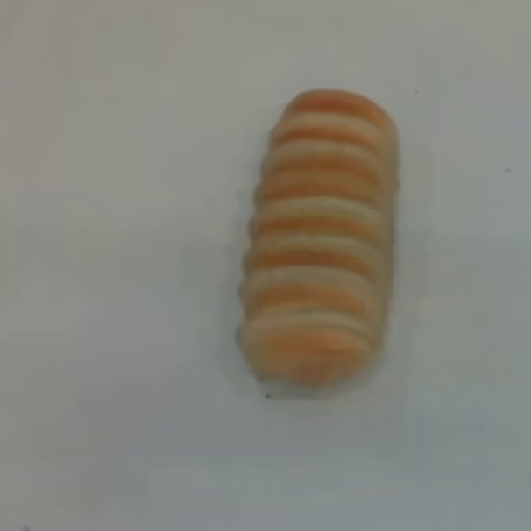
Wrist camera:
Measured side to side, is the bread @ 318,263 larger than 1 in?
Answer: Yes
